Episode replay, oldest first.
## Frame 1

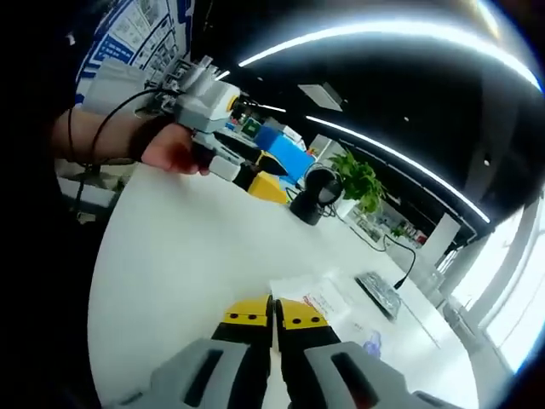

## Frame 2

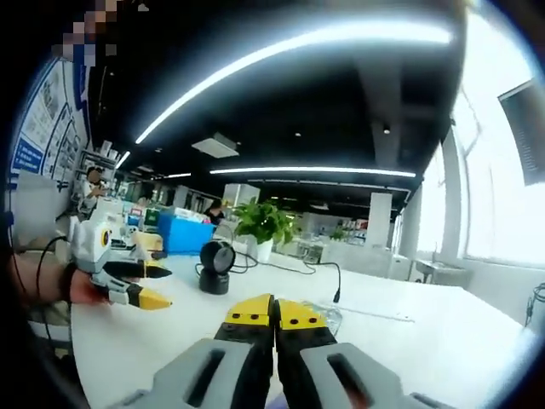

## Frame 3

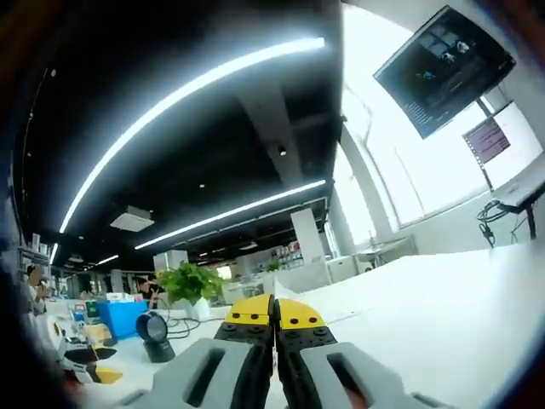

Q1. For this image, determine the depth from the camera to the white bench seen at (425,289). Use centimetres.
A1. 33.5 centimetres

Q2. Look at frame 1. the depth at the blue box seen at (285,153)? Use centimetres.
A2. 67.0 centimetres

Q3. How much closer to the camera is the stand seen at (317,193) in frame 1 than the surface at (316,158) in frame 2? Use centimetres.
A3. 348.4 centimetres

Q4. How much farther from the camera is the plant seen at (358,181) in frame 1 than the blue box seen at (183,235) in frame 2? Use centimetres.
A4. 17.2 centimetres

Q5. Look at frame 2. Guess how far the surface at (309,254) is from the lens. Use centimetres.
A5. 407.3 centimetres

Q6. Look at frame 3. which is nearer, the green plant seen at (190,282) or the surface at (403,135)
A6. the green plant seen at (190,282)

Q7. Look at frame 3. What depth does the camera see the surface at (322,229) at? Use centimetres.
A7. 567.4 centimetres

